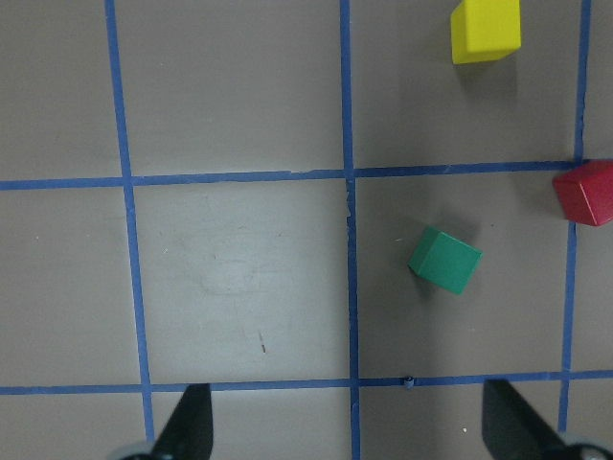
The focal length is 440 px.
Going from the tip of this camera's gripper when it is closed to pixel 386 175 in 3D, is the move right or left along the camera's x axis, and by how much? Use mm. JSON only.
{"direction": "right", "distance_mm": 70}

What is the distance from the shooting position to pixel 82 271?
49.1 centimetres

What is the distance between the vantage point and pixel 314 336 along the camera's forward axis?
1.639 feet

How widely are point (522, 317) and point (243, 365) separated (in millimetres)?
317

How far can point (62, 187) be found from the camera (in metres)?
0.476

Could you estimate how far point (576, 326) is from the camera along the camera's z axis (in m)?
0.496

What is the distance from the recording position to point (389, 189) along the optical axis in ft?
1.554

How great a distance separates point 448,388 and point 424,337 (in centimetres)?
6.8

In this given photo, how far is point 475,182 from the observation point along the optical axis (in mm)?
472

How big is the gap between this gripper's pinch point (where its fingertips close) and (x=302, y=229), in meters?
0.327

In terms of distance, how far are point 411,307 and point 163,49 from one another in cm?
37.9

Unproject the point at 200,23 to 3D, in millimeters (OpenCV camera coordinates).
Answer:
(-110, -211, 450)

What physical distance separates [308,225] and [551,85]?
11.38 inches

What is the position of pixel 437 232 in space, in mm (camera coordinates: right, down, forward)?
(127, 1, 439)

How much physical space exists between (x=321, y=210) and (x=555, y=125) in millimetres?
259

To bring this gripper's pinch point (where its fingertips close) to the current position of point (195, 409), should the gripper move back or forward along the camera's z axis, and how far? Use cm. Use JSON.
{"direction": "back", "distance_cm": 3.2}

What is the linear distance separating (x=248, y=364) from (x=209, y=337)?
0.054 m

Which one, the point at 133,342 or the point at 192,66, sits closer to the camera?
the point at 192,66

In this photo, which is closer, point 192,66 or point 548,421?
point 192,66

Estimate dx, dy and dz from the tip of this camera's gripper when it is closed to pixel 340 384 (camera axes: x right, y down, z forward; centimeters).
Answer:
(2.3, 11.7, 34.7)

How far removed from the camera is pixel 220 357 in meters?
0.505

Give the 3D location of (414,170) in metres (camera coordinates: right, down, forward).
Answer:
(0.111, -0.065, 0.470)

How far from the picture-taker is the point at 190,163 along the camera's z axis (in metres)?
0.471

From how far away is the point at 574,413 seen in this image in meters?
0.512

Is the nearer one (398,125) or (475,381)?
(398,125)
